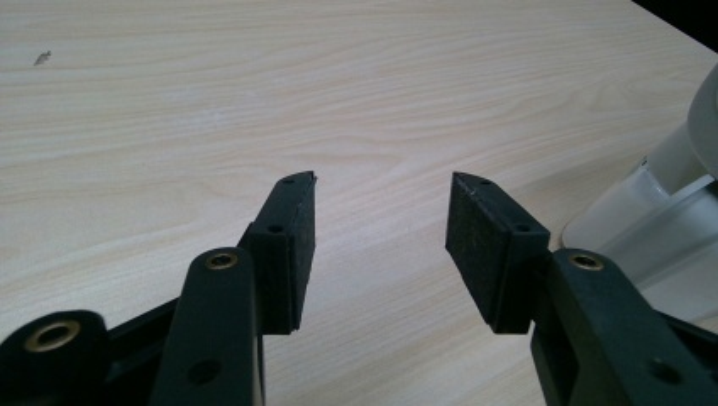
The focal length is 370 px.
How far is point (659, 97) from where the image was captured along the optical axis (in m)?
0.360

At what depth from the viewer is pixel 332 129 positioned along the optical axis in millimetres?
244

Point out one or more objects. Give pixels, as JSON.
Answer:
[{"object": "white container", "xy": [669, 195]}]

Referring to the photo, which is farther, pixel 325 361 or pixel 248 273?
pixel 325 361

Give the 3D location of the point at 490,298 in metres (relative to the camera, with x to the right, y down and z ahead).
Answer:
(0.031, 0.023, 0.087)

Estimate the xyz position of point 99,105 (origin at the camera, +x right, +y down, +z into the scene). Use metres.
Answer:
(-0.155, -0.058, 0.218)

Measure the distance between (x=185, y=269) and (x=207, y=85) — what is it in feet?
0.446

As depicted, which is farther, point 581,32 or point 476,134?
point 581,32

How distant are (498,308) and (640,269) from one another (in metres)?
0.095

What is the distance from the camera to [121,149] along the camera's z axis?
0.202 metres

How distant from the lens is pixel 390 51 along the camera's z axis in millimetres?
314

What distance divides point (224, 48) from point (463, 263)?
251mm

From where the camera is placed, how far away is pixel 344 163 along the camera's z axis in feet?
0.747

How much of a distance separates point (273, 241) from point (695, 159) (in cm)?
16.5

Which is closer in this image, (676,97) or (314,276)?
(314,276)

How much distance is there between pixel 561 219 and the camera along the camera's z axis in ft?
0.769

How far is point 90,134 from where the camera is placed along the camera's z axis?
204 millimetres

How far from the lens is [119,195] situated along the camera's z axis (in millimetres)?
186
